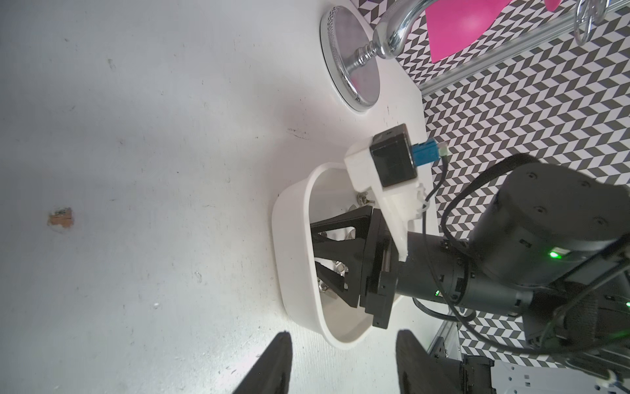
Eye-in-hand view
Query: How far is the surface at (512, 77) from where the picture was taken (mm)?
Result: 644 millimeters.
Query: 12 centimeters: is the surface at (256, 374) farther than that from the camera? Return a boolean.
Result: False
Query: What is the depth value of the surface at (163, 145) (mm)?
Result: 163 millimeters.
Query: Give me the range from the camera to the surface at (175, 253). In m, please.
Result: 0.161 meters.
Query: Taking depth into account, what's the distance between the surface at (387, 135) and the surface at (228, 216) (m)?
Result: 0.146 meters.
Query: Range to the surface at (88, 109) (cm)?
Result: 13.5 centimeters.
